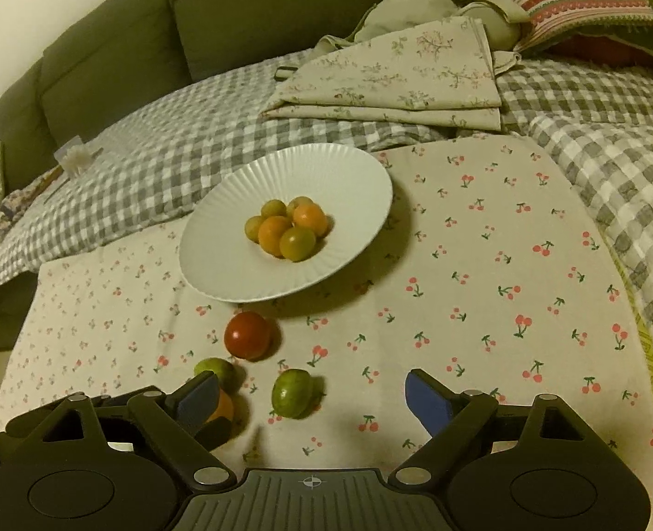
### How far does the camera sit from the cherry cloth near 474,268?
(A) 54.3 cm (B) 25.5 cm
B

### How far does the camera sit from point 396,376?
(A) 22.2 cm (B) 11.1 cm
A

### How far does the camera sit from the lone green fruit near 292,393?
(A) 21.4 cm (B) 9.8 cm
A

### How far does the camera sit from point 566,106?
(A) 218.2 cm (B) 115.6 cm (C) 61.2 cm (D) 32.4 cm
D

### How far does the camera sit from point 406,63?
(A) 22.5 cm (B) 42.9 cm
B

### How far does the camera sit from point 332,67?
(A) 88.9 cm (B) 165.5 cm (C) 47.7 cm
C

